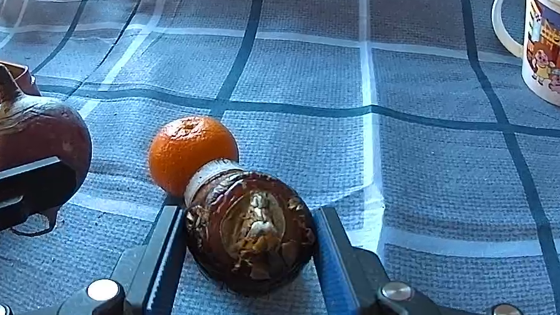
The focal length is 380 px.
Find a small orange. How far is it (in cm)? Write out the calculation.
Pixel: (187, 142)
Edges: (151, 174), (225, 126)
Size in pixels = √((225 − 151)² + (174 − 126)²) = 88 px
Real size ≈ 4.6 cm
Depth = focal length × real size ÷ size in pixels = 380 × 4.6 ÷ 88 = 19.9 cm
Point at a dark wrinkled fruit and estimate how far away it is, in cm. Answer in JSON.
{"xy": [250, 229], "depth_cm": 10.4}
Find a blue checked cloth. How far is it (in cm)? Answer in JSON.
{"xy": [368, 83], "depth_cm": 27.3}
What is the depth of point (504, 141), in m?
0.21
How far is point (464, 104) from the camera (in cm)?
24.8
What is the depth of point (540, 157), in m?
0.20
